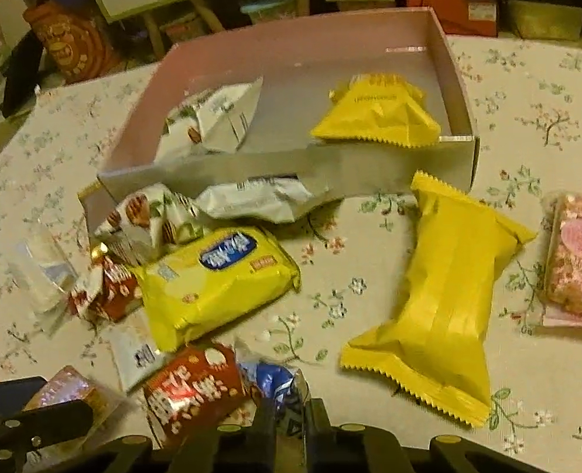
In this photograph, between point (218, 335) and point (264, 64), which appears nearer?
point (218, 335)

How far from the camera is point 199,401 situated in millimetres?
186

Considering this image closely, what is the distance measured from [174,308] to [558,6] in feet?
3.73

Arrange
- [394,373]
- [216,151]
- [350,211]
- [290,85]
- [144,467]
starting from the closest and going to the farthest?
[144,467], [394,373], [350,211], [216,151], [290,85]

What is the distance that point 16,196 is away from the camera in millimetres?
413

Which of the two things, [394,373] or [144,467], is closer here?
[144,467]

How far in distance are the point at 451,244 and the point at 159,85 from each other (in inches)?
11.99

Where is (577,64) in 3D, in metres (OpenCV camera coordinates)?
(0.277, -0.183, 0.338)

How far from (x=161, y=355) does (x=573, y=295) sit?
0.728ft

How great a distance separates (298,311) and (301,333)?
0.54 inches

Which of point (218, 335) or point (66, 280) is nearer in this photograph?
point (218, 335)

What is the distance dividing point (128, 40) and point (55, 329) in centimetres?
125.3

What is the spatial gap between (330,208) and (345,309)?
0.242 feet

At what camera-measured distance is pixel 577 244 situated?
0.647 feet

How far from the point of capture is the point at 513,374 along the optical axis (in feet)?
0.62

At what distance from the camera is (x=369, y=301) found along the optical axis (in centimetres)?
23.3

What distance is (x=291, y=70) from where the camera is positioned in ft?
1.31

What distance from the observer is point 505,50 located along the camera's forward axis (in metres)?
0.36

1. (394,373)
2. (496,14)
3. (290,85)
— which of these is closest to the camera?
(394,373)

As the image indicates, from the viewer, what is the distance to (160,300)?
8.69 inches

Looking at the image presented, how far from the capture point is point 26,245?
0.31 metres

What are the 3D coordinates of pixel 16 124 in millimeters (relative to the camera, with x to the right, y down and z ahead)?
(-1000, -458, 1350)

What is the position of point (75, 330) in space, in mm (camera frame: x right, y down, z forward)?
(-152, 61, 275)
